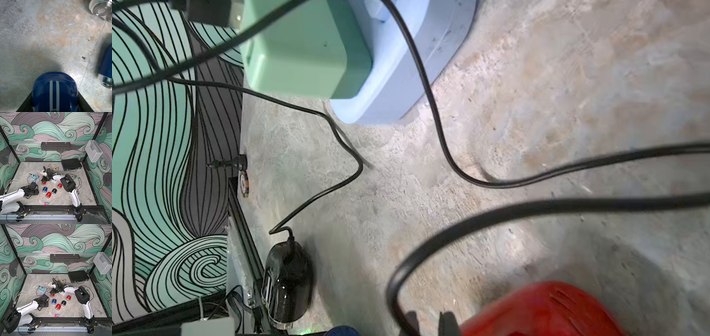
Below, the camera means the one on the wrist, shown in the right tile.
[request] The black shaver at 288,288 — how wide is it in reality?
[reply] 49 mm
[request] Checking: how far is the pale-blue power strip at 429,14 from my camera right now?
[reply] 111 mm
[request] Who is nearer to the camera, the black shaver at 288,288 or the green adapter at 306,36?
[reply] the green adapter
